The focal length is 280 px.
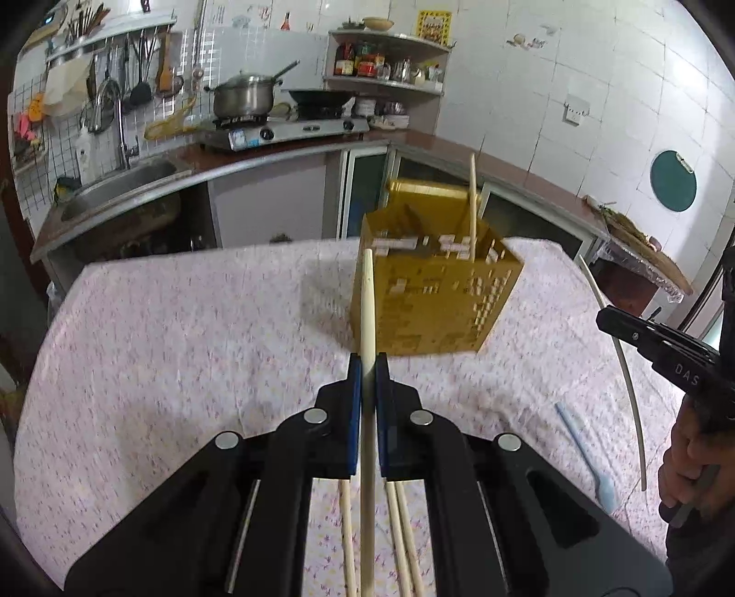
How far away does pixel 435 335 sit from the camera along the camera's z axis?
0.29 metres

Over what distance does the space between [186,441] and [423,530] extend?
216 millimetres

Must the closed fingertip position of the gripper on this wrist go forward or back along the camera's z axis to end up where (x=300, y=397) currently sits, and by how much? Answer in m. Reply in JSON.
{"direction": "forward", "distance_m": 0.119}

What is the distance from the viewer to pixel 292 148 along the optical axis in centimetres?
89.8

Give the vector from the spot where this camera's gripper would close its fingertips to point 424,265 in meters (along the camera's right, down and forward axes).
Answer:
(0.047, -0.057, 0.099)

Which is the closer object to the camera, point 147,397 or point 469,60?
point 147,397

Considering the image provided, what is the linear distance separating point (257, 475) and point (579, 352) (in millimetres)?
450

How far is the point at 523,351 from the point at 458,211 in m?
0.20

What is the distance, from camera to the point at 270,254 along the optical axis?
1.344 feet

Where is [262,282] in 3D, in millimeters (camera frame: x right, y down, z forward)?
(-139, -14, 360)

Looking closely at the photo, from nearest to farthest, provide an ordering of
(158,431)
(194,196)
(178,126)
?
(158,431)
(194,196)
(178,126)

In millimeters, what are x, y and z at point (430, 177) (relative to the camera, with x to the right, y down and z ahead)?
(304, -556, 1274)

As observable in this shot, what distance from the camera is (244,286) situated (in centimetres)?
34.8

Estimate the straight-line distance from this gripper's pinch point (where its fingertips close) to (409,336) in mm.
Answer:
161

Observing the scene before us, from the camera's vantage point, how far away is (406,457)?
0.06 m

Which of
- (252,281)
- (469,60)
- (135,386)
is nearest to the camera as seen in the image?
(135,386)

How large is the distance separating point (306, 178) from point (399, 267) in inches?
40.06

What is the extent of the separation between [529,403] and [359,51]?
1.86 meters

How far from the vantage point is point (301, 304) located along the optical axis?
339mm

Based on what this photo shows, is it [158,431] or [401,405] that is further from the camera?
[158,431]

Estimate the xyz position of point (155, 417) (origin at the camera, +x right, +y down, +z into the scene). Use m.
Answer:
(-0.202, 0.118, 0.195)

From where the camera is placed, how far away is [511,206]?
105.5 cm

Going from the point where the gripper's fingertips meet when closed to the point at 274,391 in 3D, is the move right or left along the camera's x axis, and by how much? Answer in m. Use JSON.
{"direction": "left", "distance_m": 0.088}

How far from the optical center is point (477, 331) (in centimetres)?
30.0

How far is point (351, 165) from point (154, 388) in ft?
3.83

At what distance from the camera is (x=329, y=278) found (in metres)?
0.38
